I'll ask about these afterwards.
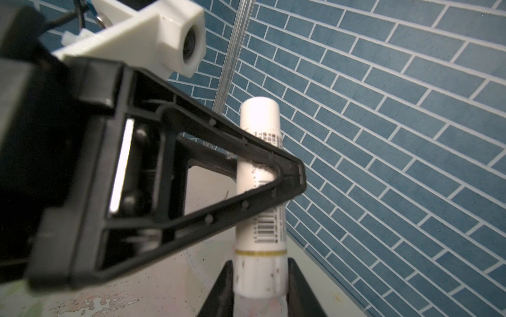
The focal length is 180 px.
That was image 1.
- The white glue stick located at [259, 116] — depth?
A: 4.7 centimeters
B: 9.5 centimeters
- B
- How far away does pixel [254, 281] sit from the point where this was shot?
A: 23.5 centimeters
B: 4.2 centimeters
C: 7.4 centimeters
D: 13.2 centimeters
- C
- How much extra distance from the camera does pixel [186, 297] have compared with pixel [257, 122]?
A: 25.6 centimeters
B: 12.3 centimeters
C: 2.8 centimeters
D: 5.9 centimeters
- A
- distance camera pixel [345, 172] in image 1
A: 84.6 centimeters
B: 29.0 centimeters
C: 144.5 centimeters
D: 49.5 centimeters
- D
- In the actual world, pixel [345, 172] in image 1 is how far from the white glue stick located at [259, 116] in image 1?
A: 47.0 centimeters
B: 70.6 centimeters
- A
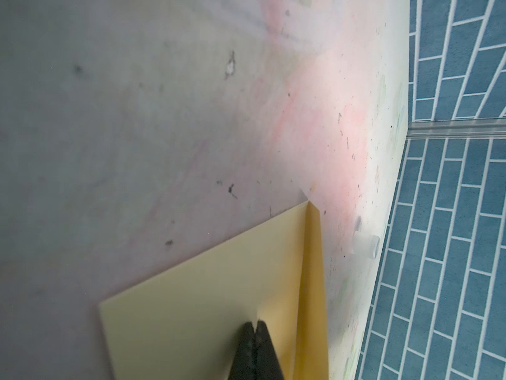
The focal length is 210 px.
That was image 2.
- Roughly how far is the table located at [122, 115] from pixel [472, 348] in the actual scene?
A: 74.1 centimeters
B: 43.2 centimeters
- A
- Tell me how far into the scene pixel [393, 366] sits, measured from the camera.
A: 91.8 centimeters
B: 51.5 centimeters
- B
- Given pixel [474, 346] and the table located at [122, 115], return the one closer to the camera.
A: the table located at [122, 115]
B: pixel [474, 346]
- A
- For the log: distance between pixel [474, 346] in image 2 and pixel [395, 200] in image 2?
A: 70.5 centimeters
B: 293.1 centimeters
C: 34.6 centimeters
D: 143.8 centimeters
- C
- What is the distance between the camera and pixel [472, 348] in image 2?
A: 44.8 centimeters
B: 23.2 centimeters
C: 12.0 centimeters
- A
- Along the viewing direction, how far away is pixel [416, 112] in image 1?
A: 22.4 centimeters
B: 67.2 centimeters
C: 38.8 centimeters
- C
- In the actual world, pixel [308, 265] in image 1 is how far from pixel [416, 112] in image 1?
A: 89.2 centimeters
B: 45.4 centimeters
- B
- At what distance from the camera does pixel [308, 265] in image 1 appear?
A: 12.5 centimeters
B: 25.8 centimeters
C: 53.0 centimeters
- C
